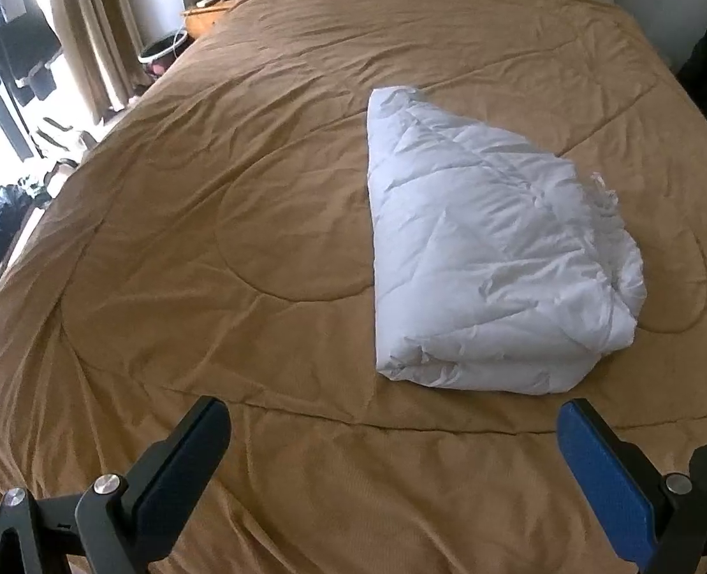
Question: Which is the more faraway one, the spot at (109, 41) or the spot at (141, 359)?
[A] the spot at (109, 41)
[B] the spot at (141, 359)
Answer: A

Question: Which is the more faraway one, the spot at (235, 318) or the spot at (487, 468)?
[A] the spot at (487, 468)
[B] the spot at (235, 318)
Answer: B

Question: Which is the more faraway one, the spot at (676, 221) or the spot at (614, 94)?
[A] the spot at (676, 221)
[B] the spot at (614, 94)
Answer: B

